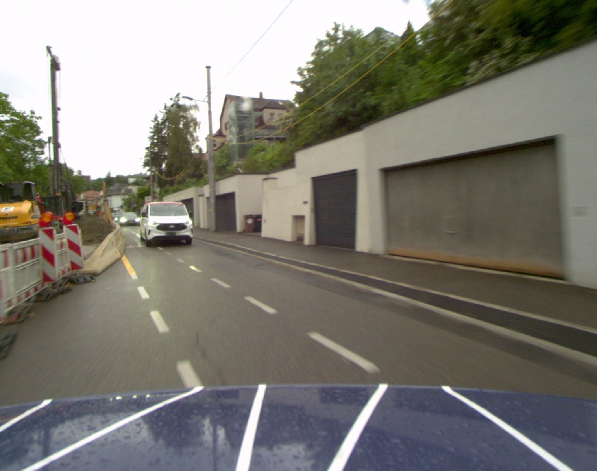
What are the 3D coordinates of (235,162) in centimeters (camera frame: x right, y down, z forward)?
(-702, -799, 3815)

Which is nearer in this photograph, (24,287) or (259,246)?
(24,287)

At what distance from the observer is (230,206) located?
69.4 ft

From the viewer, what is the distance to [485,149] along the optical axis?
265 inches

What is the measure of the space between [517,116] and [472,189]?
1547mm

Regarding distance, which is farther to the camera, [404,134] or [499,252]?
[404,134]

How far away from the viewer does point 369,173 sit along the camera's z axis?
32.2 ft

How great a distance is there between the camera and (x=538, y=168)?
6182mm

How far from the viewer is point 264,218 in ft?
52.3

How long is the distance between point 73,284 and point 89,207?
48.3m

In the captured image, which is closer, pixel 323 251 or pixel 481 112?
pixel 481 112

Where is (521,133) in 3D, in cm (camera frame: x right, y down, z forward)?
(361, -169, 616)

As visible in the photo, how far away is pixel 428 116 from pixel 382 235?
3.20 meters

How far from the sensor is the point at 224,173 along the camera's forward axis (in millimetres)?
40875

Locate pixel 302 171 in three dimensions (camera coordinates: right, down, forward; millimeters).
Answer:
(101, -2366, 13093)

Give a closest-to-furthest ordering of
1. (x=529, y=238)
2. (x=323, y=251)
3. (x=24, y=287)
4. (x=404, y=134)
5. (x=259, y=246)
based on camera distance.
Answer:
(x=24, y=287) → (x=529, y=238) → (x=404, y=134) → (x=323, y=251) → (x=259, y=246)

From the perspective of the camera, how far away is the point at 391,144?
890 centimetres

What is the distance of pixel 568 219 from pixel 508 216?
101 centimetres

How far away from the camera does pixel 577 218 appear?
5.67m

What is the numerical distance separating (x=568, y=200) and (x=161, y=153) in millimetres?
60541

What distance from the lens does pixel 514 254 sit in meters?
6.69

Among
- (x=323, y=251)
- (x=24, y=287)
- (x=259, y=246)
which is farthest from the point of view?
(x=259, y=246)

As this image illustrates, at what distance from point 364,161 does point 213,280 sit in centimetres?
539
